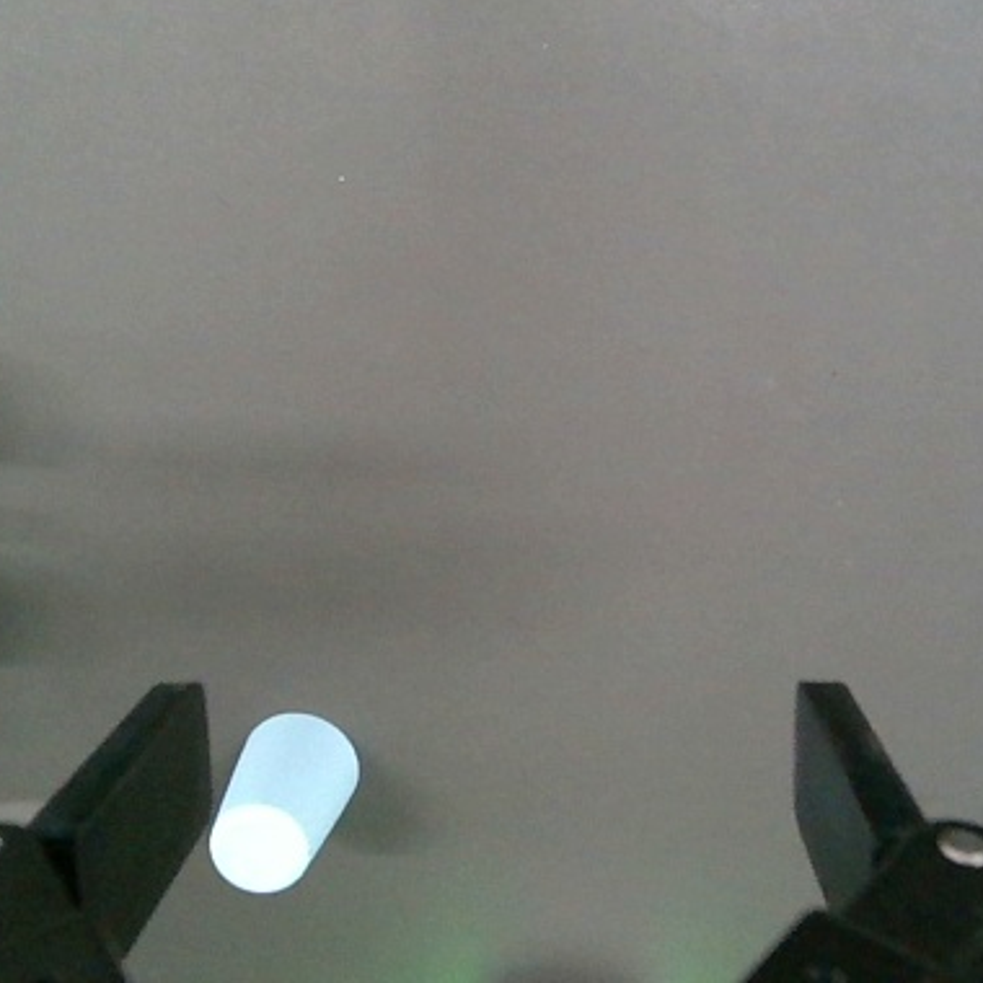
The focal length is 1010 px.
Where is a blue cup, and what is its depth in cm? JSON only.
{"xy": [285, 803], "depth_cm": 56.5}
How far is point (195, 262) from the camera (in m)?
0.58
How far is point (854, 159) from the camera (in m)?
0.55
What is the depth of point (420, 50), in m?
0.55
